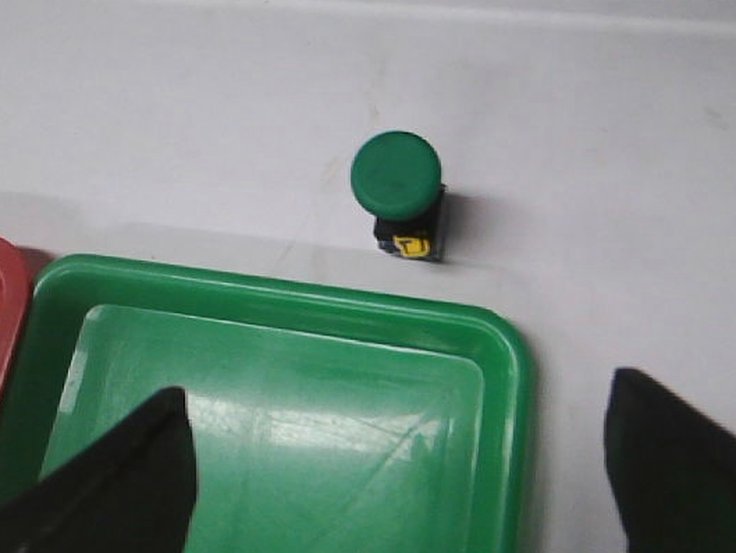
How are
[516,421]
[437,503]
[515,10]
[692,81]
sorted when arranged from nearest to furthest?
[516,421] < [437,503] < [692,81] < [515,10]

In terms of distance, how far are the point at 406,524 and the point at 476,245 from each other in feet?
0.44

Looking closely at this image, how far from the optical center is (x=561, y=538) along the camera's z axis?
30.6cm

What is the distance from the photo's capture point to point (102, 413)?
0.35m

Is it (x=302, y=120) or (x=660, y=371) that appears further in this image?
(x=302, y=120)

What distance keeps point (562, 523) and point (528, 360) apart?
7.3cm

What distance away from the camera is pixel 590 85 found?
1.165 ft

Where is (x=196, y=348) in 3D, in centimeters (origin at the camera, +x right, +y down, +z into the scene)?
(-8.7, 3.6, 35.4)

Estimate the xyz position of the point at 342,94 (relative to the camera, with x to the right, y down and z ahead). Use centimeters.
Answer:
(-1.4, -10.2, 37.9)

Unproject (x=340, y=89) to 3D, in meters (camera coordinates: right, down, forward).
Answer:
(-0.016, -0.104, 0.380)

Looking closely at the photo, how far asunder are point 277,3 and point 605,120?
201 mm

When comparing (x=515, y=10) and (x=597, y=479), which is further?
(x=515, y=10)

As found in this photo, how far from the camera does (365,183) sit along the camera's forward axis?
0.28 m

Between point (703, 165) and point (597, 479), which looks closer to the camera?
point (597, 479)

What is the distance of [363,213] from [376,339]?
67 millimetres

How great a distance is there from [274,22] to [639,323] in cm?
26.2

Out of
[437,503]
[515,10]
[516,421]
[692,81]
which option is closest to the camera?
[516,421]

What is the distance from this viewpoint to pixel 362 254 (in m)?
0.35

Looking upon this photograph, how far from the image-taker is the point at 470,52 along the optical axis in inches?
14.64

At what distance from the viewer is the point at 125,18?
16.46 inches

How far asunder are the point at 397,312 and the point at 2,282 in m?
0.21

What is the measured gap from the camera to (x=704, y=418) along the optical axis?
3.67 inches

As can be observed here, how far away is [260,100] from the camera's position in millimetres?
388
